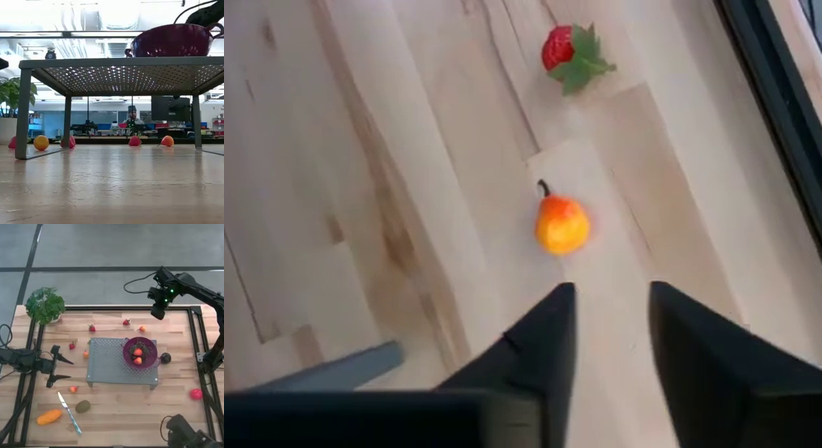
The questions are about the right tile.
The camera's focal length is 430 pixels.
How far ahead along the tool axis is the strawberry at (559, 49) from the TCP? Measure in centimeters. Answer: Approx. 15.7cm.
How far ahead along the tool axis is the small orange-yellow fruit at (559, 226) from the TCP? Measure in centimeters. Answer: Approx. 12.6cm.
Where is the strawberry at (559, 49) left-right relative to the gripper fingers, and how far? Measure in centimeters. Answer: Left: 2.3cm.
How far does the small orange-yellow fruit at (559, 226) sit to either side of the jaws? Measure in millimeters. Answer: Left: 23mm.
